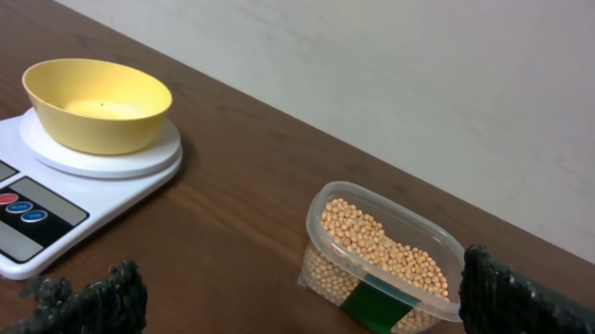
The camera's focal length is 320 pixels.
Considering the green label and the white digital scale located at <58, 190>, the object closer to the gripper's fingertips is the green label.
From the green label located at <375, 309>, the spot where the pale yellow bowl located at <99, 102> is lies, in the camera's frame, 276 millimetres to the left, 191 millimetres up and 72 millimetres forward.
